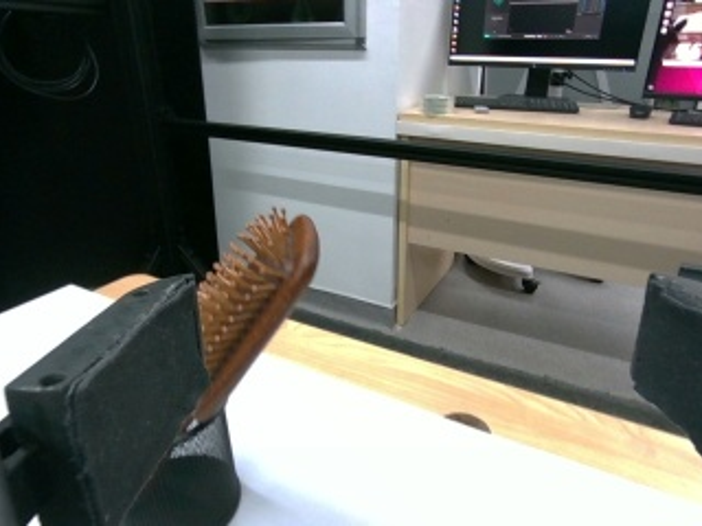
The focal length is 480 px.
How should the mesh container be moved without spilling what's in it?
Grip it by its sides and keep it upright while moving it slowly.
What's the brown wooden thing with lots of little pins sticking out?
A hairbrush
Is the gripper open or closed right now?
The gripper is open, with its two jaws wide apart.
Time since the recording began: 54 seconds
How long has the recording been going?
It has been going for 54 seconds.
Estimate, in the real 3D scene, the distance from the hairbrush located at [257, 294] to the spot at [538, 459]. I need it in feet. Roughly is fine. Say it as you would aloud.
One foot.
